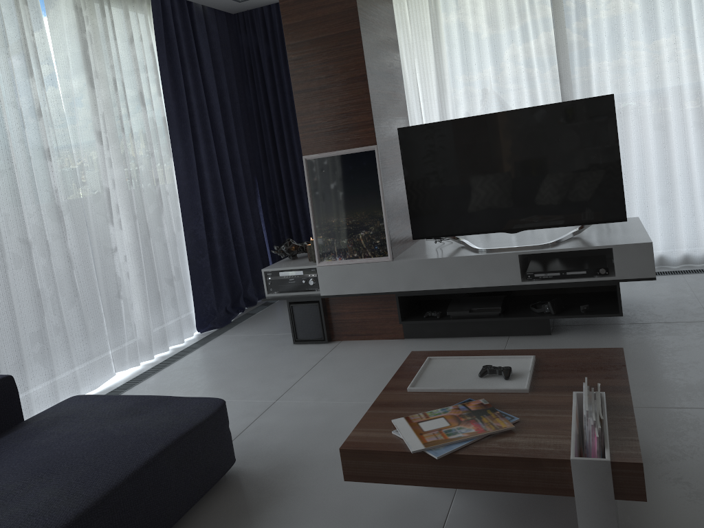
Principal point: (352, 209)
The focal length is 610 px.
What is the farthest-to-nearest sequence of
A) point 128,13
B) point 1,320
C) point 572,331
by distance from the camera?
point 128,13 > point 572,331 > point 1,320

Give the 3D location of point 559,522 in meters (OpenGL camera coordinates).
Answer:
(0.62, -0.94, -1.82)

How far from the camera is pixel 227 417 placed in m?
2.39

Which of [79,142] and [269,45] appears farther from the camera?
[269,45]

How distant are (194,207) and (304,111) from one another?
1.39 metres

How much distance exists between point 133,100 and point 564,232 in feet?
9.81

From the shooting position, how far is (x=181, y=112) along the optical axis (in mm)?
4610

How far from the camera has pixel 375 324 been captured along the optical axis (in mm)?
3805

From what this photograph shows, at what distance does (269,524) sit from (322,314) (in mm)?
1881

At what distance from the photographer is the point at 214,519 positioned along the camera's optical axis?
82.7 inches

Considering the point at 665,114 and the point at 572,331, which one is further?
the point at 665,114

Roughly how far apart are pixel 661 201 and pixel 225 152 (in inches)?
134

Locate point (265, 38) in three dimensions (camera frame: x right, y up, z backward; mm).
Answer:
(-765, 1504, -5342)

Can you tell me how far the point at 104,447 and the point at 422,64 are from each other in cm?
381

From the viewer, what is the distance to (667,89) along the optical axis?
438cm

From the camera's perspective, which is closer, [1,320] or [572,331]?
[1,320]

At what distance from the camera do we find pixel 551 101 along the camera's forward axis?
4.67 metres

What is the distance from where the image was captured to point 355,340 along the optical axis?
12.7 ft

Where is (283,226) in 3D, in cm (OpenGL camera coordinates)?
(-62, -15, -548)

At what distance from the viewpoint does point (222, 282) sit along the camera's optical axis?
16.1 feet

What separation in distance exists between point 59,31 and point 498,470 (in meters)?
3.42

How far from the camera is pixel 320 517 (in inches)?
79.6

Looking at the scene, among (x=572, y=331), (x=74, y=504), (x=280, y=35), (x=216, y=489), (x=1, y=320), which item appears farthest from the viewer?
(x=280, y=35)
